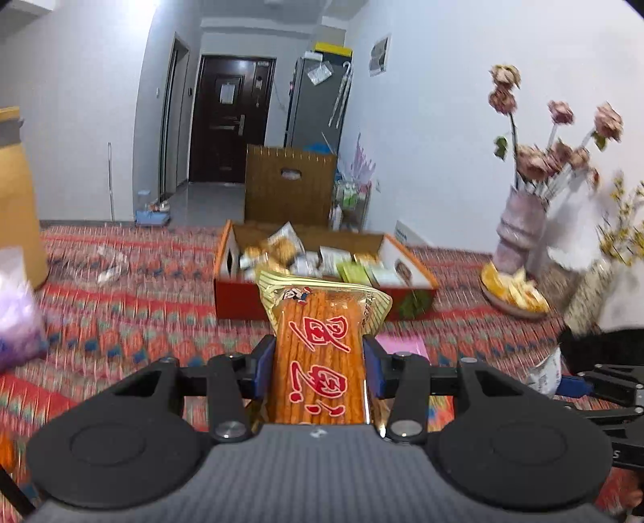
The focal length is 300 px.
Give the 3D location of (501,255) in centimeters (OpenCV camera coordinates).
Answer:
(51.4, -3.5, 74.2)

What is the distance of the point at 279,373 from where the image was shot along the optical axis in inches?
4.76

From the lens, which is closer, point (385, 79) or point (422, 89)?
point (422, 89)

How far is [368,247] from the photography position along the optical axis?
2.090 ft

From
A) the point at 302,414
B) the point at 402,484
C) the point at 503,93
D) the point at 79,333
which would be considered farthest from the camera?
the point at 503,93

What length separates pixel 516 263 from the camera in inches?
27.94

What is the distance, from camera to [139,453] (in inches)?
1.70

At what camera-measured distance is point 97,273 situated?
0.430m

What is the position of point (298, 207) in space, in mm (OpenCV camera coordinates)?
(-92, -261, 1289)

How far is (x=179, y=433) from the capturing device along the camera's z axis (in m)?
0.052

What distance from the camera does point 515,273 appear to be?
0.718 meters

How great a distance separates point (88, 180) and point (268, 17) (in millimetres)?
3332

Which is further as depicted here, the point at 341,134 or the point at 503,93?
the point at 341,134

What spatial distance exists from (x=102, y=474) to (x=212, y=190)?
4.502 meters

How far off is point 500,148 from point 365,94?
204.8 centimetres

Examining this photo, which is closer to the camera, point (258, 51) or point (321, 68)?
point (321, 68)

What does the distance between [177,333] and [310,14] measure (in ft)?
14.487

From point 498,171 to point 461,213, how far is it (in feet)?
0.881

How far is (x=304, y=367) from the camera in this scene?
0.407ft

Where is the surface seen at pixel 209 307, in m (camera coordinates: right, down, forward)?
(-0.163, 0.057, 0.418)

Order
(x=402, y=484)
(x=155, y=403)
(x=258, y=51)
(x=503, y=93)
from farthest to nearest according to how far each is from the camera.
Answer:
(x=258, y=51) > (x=503, y=93) > (x=155, y=403) > (x=402, y=484)

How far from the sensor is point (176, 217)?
2.906 metres

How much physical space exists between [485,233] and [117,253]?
115.7 cm
